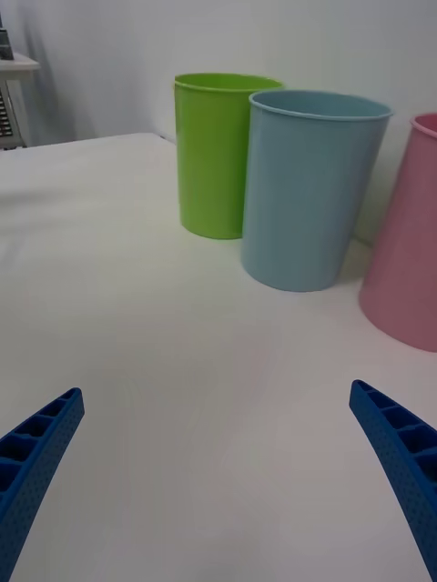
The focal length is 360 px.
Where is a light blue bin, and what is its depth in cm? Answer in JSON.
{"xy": [309, 173], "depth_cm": 38.6}
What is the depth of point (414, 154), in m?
0.34
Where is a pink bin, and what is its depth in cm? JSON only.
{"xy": [400, 289], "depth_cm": 39.4}
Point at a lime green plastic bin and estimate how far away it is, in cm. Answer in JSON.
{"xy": [211, 120], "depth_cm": 47.4}
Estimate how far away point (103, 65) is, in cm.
123.3
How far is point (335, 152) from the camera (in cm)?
36.7
